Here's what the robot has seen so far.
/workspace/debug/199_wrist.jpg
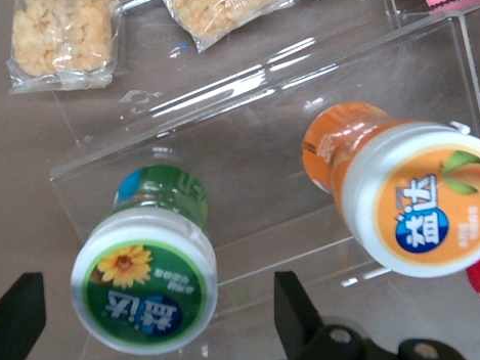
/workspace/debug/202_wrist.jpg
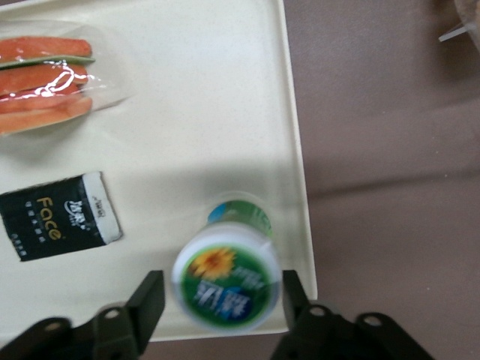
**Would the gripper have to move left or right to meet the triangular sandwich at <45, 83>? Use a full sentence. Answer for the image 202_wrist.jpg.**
Compared with the jaws, the triangular sandwich at <45, 83> is off to the left.

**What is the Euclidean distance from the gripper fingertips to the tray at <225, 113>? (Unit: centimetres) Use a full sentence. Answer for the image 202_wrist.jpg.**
The straight-line distance between the gripper tips and the tray at <225, 113> is 11.4 cm.

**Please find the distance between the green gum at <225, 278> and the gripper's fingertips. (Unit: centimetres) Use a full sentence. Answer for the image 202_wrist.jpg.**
The green gum at <225, 278> lies roughly 2.0 cm from the fingertips.

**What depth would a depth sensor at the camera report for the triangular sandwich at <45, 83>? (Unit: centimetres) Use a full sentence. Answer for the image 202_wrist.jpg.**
From the lens, the triangular sandwich at <45, 83> is about 17.9 cm away.

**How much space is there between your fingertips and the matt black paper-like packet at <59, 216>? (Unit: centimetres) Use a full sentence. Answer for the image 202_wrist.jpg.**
The distance separating the matt black paper-like packet at <59, 216> from the fingertips is 13.3 cm.

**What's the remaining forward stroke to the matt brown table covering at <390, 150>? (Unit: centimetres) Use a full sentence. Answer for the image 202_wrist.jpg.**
The forward distance from the fingertips along the approach axis to the matt brown table covering at <390, 150> is 5.9 cm.

